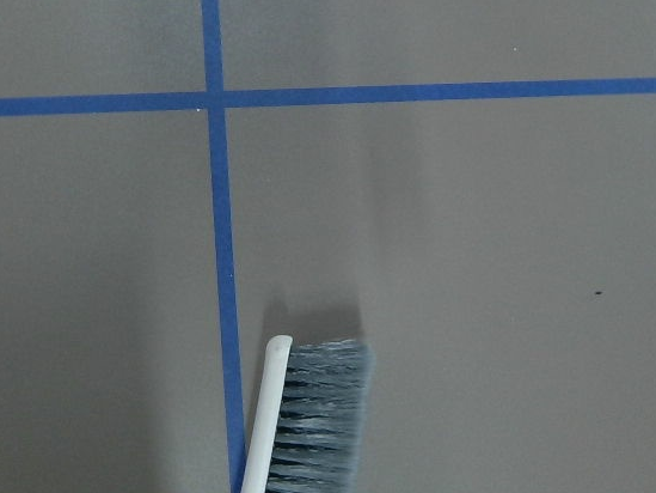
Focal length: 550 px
Judge whether point (569,290) lies more than 20 inches away from the camera.
(a) No (b) Yes
Answer: a
Please tell me the depth of point (533,413) as seen from the camera.
(a) 25.2 inches (b) 13.4 inches
Answer: b
Estimate, in the real 3D scene, the distance from point (392,354) to point (569,290).
(a) 20.4 inches (b) 9.8 inches (c) 4.7 inches
Answer: c
Depth estimate for point (620,220), please.
(a) 27.3 inches (b) 13.9 inches
Answer: b
